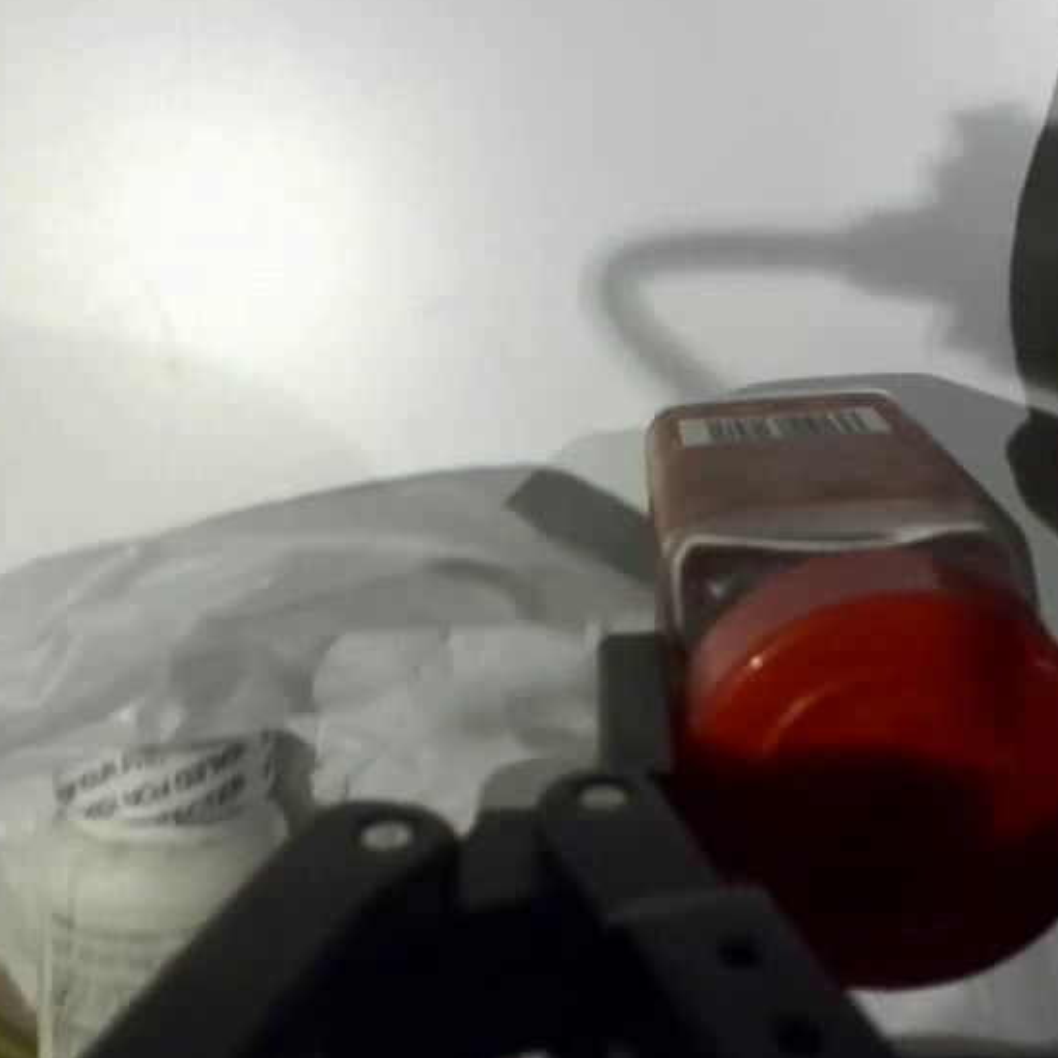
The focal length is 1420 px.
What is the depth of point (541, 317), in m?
0.28
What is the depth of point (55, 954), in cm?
25.1
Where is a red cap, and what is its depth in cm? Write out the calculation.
Pixel: (896, 765)
Endpoints: (740, 600), (1055, 915)
Size in the image = √((1055 − 740)² + (915 − 600)²) = 445 px
True size ≈ 4.4 cm
Depth = focal length × true size / size in the image = 1420 × 4.4 / 445 = 14.0 cm
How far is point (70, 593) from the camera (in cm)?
25.8
